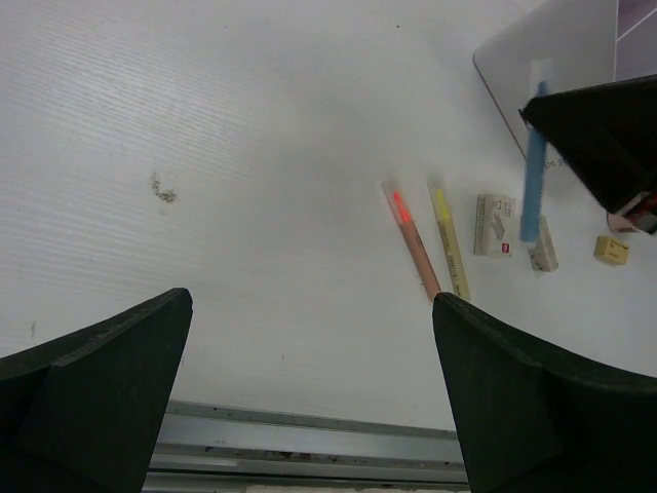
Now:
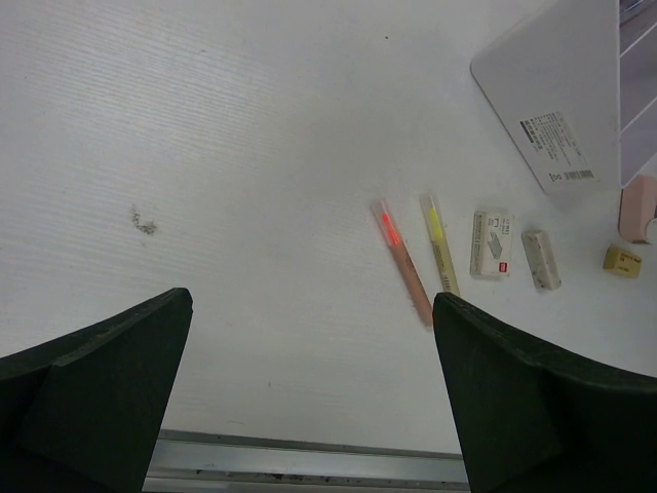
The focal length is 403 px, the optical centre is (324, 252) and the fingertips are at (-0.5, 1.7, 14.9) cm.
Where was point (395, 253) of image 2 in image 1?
[404, 231]
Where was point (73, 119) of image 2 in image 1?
[97, 84]
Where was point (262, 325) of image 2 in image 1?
[276, 298]
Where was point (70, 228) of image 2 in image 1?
[90, 192]
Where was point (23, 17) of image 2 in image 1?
out of view
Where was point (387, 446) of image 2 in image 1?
[394, 424]
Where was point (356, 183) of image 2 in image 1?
[369, 162]
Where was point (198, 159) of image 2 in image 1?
[219, 131]
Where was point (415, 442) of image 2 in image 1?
[420, 420]
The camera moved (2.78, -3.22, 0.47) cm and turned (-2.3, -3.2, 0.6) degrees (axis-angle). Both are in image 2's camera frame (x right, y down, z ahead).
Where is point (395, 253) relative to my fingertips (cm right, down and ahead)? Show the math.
Match in image 1: (404, 231)
Lens distortion: small
Corrected for the turn = (404, 231) rotated by (2.3, 3.2, -0.6) degrees = (428, 213)
Shift in y = 213 - 253 = -40 px
Pixels from centre = 213 - 252 = -39 px
Depth = (focal length * move down - pixels from centre * move ahead) / shift = (403 * (-3.22) - (-39) * 0.47) / (-40) = (-1297.66 - (-18.33)) / (-40) = -1279.33 / (-40) = 32.0 cm
Right of the camera = (x - centre x) * depth / focal length = (395 - 324) * 32.0 / 403 = 5.6 cm
Down from the camera = (y - centre y) * depth / focal length = (253 - 252) * 32.0 / 403 = 0.1 cm
Offset = (right, down, depth) - fingertips = (5.6, 0.1, 32.0) - (-0.5, 1.7, 14.9) = (6.1, -1.6, 17.1) cm
Between the fingers? no
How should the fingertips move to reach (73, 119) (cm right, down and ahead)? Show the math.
Match in image 1: (97, 84)
Lens distortion: small
Corrected for the turn = (97, 84) rotated by (2.3, 3.2, -0.6) degrees = (120, 72)
Shift in x = 120 - 73 = 47 px
Pixels from centre = 120 - 324 = -204 px
Depth = (focal length * move right - pixels from centre * move ahead) / shift = (403 * 2.78 - (-204) * 0.47) / 47 = (1120.34 - (-95.88)) / 47 = 1216.22 / 47 = 25.9 cm
Right of the camera ≈ -16.3 cm
Down from the camera ≈ -8.7 cm
Offset = (right, down, depth) - fingertips = (-16.3, -8.7, 25.9) - (-0.5, 1.7, 14.9) = (-15.8, -10.4, 11.0) cm
Between the fingers? no
